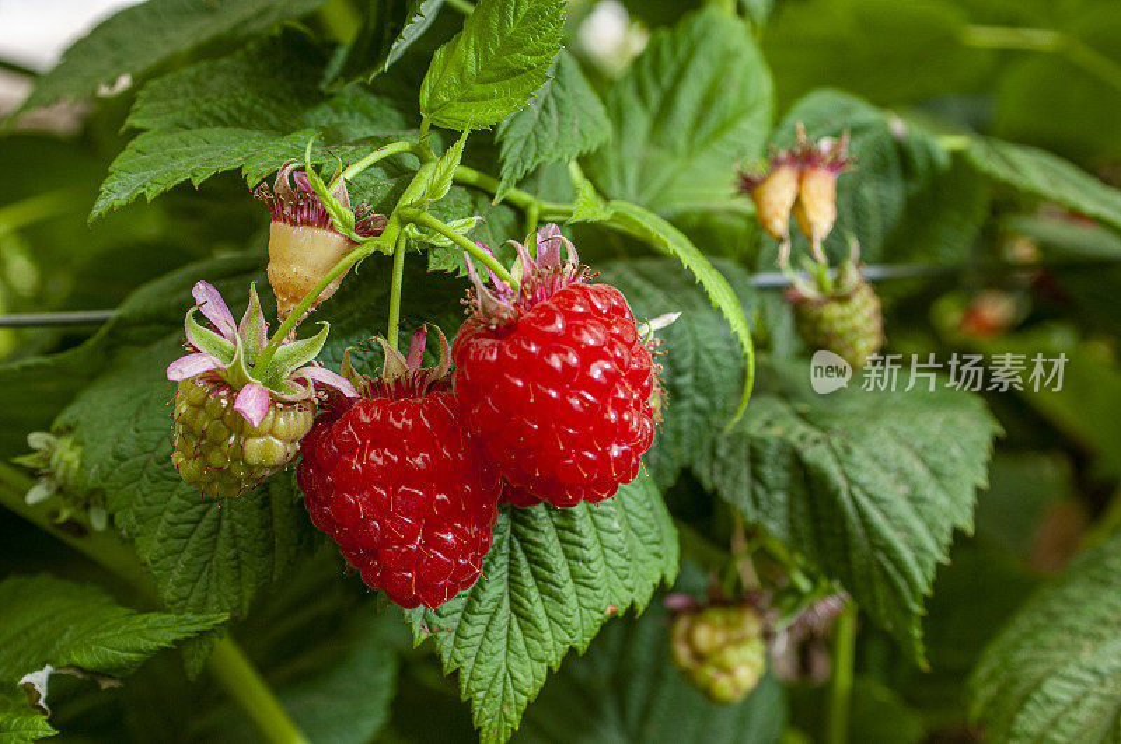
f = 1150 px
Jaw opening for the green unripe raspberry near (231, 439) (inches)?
0.5

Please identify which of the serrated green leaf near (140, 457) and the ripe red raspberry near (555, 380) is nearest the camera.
ripe red raspberry

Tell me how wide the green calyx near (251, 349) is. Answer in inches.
0.6

